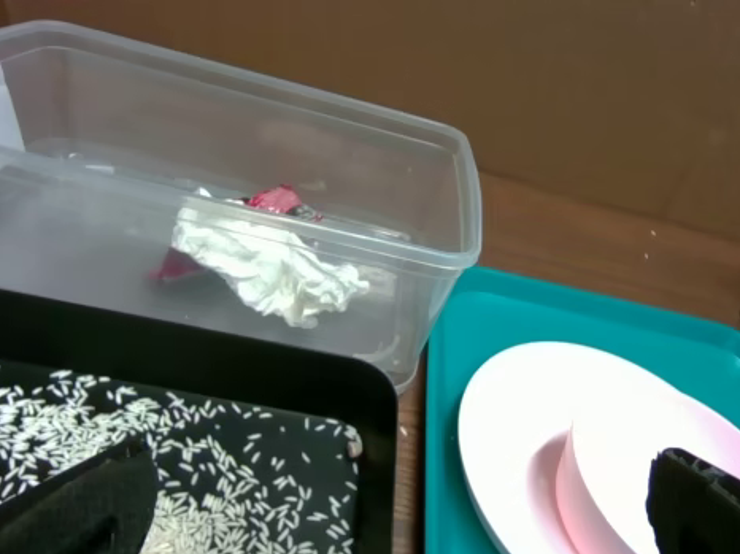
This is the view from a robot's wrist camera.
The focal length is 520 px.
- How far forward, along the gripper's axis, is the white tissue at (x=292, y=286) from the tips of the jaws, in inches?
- It's 6.9 in.
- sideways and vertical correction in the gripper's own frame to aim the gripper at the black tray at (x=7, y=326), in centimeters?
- Move 19.5 cm left and 5.6 cm down.
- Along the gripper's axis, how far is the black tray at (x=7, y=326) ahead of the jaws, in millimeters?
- Still 146 mm.
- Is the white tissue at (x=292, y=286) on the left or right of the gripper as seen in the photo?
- Should be left.
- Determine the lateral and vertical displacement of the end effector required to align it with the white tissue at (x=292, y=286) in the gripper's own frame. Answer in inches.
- Shift 2.3 in left and 1.9 in down.
